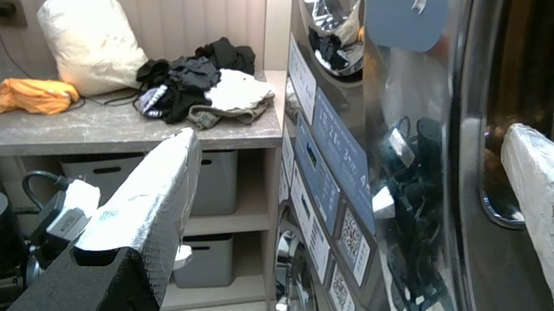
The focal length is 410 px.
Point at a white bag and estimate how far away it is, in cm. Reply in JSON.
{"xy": [98, 54], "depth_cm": 123.7}
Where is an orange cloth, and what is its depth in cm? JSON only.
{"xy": [37, 95], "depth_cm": 117.3}
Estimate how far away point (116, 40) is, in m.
1.274
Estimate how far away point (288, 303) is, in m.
1.173
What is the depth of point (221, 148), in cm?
119.7
